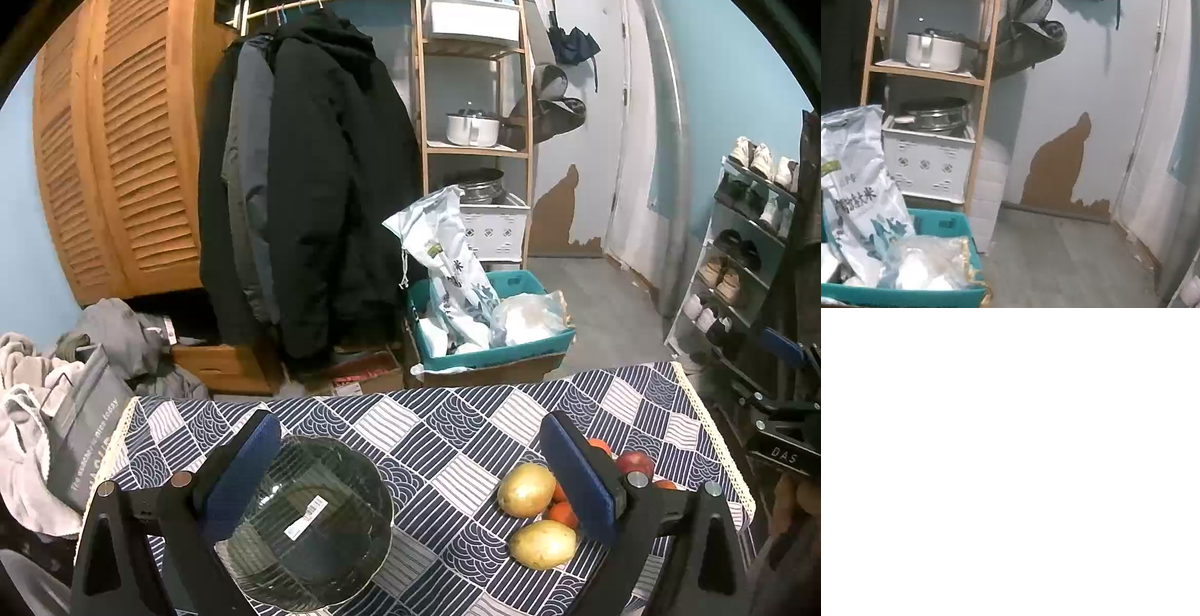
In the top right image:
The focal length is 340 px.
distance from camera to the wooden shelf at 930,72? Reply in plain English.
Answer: Along the camera's viewing axis, the wooden shelf at 930,72 is 0.771 meters out.
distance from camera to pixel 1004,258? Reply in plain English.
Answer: Along the camera's viewing axis, pixel 1004,258 is 1.341 meters out.
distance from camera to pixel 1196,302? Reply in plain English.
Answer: Along the camera's viewing axis, pixel 1196,302 is 0.948 meters out.
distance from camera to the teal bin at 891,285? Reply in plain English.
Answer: Along the camera's viewing axis, the teal bin at 891,285 is 0.549 meters out.
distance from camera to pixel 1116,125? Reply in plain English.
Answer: Along the camera's viewing axis, pixel 1116,125 is 1.755 meters out.
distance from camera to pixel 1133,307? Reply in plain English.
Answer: Along the camera's viewing axis, pixel 1133,307 is 1.234 meters out.
